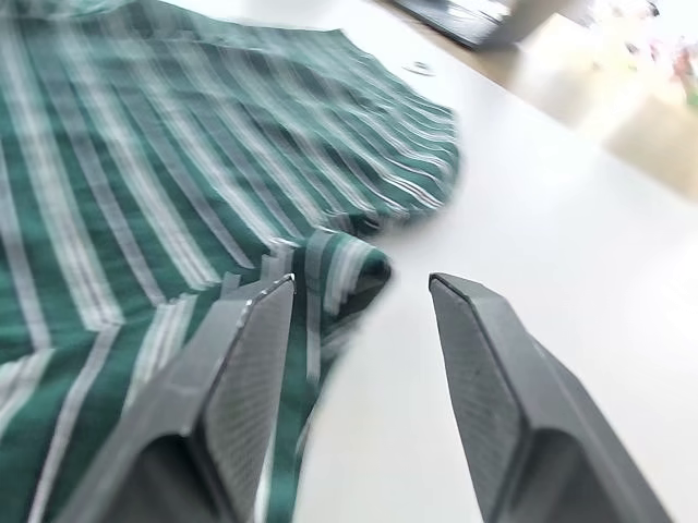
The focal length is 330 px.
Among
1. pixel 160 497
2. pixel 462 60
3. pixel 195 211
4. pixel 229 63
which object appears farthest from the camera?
pixel 462 60

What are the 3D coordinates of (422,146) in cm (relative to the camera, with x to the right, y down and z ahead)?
(6.1, -11.2, 28.7)

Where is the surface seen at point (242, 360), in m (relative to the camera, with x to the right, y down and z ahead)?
(-0.021, 0.016, 0.064)

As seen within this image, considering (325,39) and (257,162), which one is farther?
(325,39)

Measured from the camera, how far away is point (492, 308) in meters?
0.071

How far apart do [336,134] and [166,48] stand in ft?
0.518

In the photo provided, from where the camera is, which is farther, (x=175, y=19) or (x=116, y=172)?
(x=175, y=19)

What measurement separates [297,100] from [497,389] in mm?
290

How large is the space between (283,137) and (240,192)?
0.073 m

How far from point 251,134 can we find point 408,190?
11.9 cm

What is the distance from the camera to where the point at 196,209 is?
0.178m

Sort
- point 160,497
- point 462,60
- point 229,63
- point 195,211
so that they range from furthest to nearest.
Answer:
point 462,60 > point 229,63 > point 195,211 > point 160,497

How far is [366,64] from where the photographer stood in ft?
1.204

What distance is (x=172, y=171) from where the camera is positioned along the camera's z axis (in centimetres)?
19.0

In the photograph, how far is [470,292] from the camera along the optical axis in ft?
0.255

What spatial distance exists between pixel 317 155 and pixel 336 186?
36 mm

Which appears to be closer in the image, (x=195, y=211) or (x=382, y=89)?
(x=195, y=211)

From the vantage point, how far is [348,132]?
0.892ft

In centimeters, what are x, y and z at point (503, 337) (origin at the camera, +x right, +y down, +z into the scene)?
(2.9, 1.2, 6.5)

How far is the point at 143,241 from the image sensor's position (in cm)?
16.0

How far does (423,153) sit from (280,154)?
0.123 metres

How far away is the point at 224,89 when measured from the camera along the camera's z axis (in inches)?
10.32

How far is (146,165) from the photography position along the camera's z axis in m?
0.187
